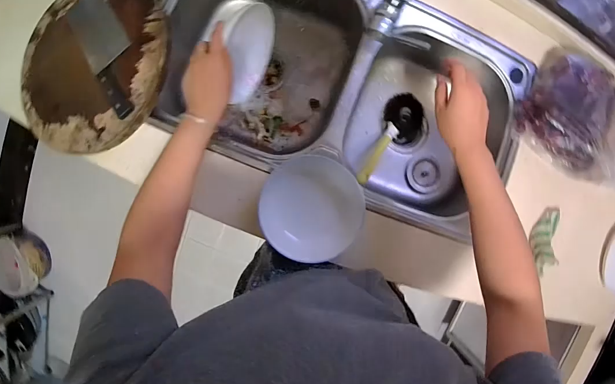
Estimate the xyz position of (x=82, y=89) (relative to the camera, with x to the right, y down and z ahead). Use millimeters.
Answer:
(-403, -166, 517)

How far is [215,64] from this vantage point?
0.48 meters

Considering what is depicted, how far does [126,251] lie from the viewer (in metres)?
0.36

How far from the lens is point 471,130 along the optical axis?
0.43 metres

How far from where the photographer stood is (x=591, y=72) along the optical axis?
1.671 ft

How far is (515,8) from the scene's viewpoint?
21.12 inches

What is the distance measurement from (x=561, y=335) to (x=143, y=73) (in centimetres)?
118.8

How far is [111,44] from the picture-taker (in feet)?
1.68

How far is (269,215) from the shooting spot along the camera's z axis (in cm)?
54.0

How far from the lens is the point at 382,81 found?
0.75 metres

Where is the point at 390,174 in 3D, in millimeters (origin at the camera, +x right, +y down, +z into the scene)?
(182, -37, 767)

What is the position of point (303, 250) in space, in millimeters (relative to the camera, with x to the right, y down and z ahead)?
(-7, 88, 534)

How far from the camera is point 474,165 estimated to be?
1.364 ft
